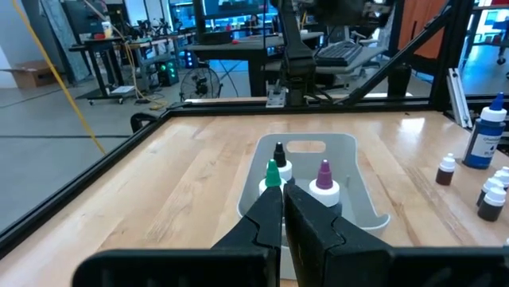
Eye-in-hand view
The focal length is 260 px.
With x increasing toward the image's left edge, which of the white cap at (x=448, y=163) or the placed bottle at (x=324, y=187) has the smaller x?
the white cap
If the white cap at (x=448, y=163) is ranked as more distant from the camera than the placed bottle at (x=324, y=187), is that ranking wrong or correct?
correct
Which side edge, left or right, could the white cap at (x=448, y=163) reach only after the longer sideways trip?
left
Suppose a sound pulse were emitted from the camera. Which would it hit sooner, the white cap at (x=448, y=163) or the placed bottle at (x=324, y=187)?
the placed bottle
